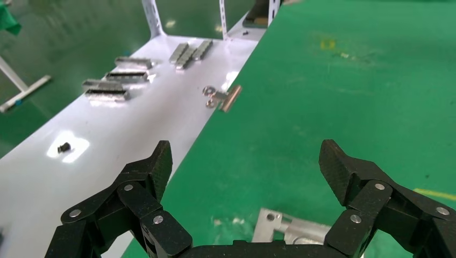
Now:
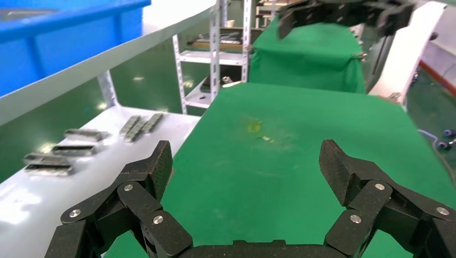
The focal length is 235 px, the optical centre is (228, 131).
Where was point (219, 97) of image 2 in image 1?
[280, 15]
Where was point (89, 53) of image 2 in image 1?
out of view
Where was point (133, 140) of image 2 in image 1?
[184, 67]
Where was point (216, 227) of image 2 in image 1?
[298, 144]
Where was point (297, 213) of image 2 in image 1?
[396, 133]
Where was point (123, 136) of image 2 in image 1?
[173, 63]
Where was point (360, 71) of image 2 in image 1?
out of view
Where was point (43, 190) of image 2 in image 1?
[104, 113]
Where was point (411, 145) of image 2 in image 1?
out of view
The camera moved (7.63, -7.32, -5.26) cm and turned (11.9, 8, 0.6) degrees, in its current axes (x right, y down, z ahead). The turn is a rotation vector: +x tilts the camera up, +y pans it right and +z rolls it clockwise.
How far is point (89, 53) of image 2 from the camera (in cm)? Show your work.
Match in image 1: out of view, so can't triangulate
Estimated depth ≈ 29.0 cm
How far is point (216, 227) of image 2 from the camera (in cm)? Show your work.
Match in image 1: (298, 144)
Lens distortion: small
With the camera's turn undone = (298, 144) rotated by (-11.9, -8, -0.6) degrees = (265, 193)
Parallax in x = 265 - 216 = 49 px
Pixels from centre = 265 - 228 = 37 px
Depth = (focal length * move right - pixels from centre * move ahead) / parallax = (235 * 7.63 - 37 * (-5.26)) / 49 = (1793.05 - (-194.62)) / 49 = 1987.67 / 49 = 40.6 cm
